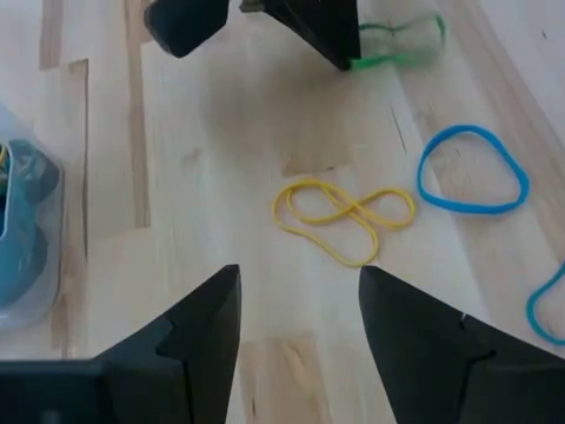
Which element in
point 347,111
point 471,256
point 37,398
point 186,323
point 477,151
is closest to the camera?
point 37,398

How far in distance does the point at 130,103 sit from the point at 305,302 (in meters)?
0.19

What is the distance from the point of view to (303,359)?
0.661 ft

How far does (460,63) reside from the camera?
256 mm

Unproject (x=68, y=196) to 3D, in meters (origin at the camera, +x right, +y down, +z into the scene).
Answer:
(-0.146, -0.011, 0.254)

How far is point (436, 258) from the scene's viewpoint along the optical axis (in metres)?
0.21

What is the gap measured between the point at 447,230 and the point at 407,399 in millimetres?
156

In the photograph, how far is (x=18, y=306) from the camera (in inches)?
8.71

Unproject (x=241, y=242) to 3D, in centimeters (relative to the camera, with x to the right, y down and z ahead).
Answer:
(-2.5, 1.8, 22.8)

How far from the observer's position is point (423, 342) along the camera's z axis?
7.3 centimetres

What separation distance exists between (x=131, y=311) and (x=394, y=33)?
0.833 feet

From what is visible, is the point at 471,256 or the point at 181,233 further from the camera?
the point at 181,233

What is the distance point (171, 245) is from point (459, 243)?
0.17 meters

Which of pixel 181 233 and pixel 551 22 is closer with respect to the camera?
pixel 181 233

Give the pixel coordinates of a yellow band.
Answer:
(340,214)

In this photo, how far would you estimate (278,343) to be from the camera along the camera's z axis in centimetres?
20.6

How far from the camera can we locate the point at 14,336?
22.3 cm

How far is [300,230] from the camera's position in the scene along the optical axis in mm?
227
